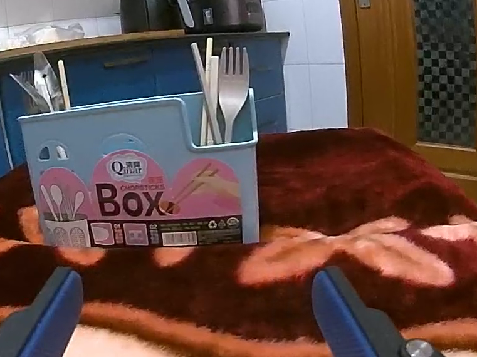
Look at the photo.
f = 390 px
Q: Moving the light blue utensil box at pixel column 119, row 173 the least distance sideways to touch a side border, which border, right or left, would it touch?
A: left
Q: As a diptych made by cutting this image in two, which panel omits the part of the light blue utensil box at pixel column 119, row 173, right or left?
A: right
